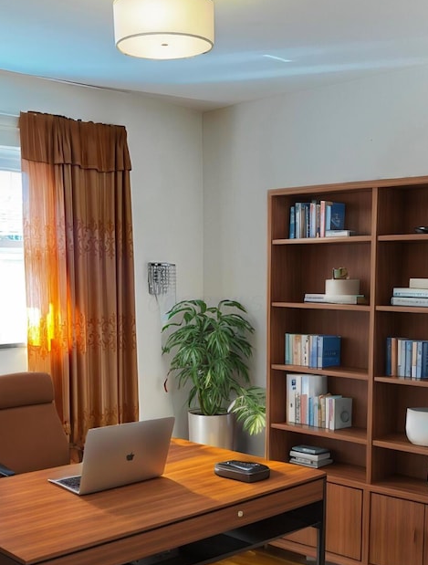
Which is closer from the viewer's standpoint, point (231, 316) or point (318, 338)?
point (318, 338)

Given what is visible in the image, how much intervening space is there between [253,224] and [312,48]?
151 cm

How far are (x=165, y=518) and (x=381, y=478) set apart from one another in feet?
6.56

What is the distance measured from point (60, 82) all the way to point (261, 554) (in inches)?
121

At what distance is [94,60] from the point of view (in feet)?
13.3

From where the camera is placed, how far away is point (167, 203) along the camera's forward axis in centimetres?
519

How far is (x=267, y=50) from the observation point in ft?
12.6

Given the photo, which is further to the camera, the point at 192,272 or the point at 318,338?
the point at 192,272

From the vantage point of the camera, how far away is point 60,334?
14.5ft

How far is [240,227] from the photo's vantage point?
518 cm

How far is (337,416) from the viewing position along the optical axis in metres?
4.28

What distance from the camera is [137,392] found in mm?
4824

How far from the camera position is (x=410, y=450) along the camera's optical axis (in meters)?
3.85

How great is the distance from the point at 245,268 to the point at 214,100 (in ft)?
3.73

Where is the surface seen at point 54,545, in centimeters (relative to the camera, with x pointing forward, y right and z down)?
(216, -46, 76)

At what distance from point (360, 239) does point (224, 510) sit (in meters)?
1.92

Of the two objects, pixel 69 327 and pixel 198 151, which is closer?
pixel 69 327

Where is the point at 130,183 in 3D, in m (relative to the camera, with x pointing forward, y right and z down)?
(4.94, -0.54, -0.64)

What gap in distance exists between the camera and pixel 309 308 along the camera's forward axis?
15.1ft

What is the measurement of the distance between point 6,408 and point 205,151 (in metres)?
2.56

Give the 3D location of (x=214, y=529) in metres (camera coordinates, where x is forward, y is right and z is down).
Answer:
(2.58, 0.00, 0.85)
